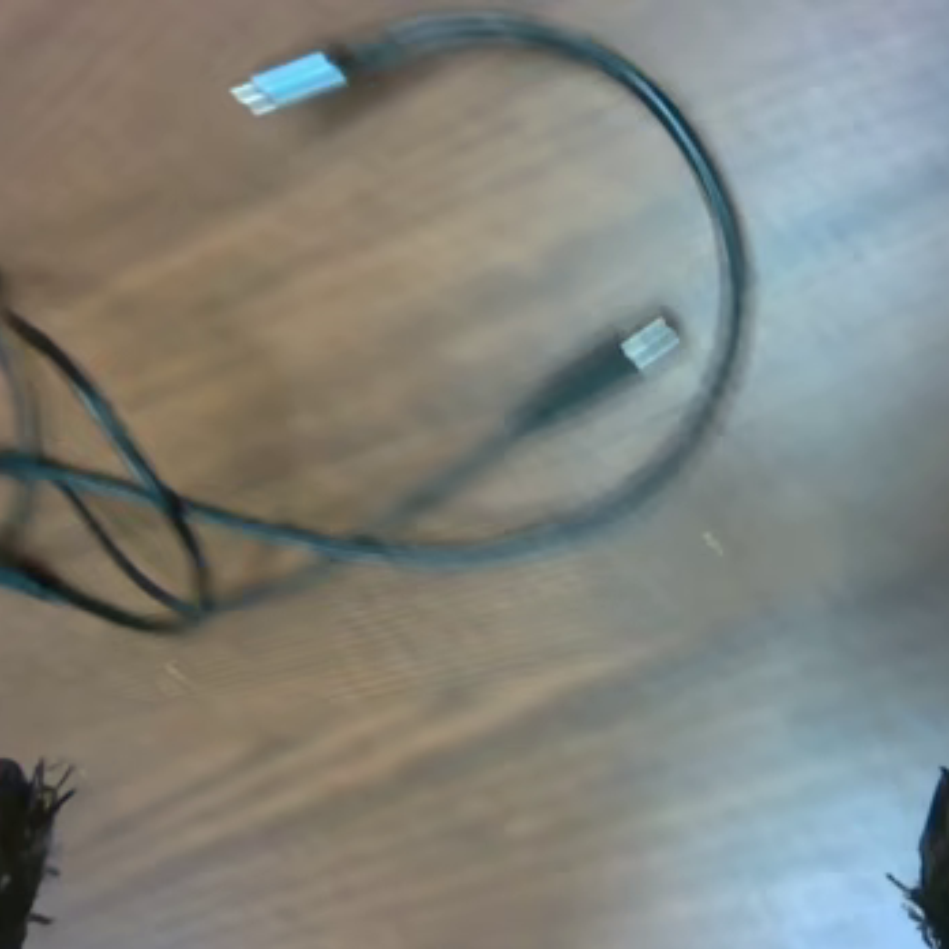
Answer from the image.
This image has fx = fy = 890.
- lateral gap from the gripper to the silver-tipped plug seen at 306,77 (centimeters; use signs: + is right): -5.6
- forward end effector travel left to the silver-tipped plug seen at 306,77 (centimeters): 20.8
